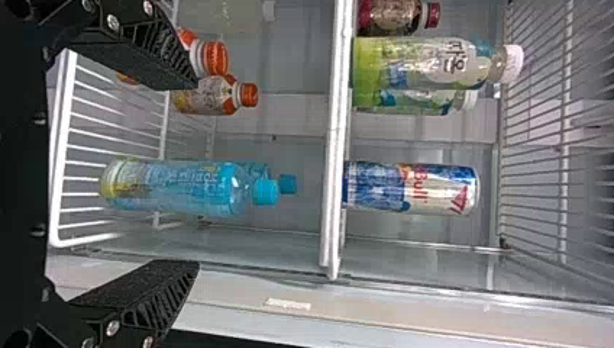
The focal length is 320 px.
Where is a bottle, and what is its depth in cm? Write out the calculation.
Position in the image: (207, 189)
Endpoints: (100, 183), (278, 194)
Apparent size = √((278 − 100)² + (194 − 183)²) = 178 px
Actual size ≈ 21.0 cm
Depth = focal length × actual size ÷ apparent size = 320 × 21.0 ÷ 178 = 37.8 cm
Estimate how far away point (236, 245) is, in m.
0.450
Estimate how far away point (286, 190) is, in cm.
47.5
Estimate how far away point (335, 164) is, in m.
0.278
